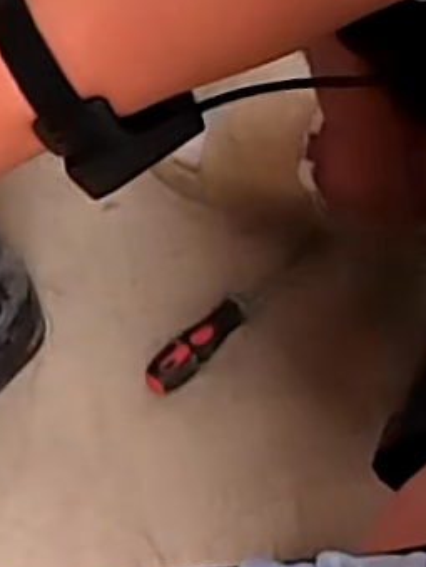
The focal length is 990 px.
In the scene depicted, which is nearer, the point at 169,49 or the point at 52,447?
the point at 169,49

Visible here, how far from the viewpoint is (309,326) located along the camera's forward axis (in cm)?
84.6

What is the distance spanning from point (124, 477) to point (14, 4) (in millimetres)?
446

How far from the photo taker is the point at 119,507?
30.09 inches

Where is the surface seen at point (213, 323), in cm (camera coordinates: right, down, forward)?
(0.0, 3.3, 82.0)

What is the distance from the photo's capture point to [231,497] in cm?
76.6

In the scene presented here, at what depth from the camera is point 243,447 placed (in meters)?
0.792

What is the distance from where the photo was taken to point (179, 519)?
0.757 m

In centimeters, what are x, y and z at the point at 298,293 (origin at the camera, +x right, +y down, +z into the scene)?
(7.4, 0.9, 85.7)

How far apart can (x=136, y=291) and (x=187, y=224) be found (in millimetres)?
77

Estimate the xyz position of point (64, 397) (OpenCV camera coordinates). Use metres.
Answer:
(-0.123, 0.094, 0.818)

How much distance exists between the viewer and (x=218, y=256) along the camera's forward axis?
34.42 inches

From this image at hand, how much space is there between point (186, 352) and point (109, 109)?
399 millimetres

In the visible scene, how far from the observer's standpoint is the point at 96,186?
48.9 cm

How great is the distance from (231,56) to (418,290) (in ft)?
1.602

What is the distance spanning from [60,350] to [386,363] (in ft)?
0.901

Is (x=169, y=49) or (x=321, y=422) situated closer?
(x=169, y=49)

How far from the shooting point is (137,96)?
41.9 cm

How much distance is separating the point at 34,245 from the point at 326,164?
26.2 centimetres

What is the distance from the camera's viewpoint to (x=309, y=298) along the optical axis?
85.7cm
